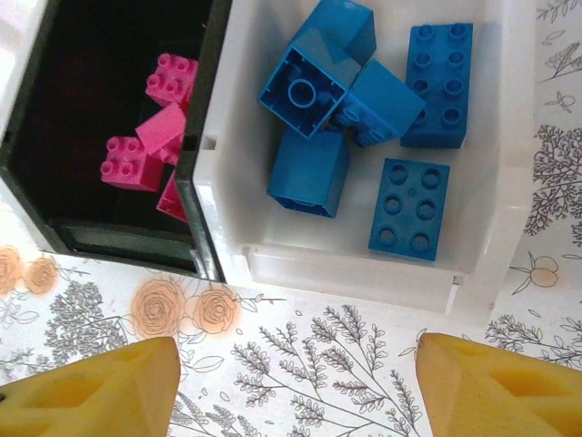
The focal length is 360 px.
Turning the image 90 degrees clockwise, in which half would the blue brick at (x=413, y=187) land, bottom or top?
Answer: Bottom.
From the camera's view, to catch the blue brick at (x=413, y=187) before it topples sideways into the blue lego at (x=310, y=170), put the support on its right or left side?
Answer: Left.
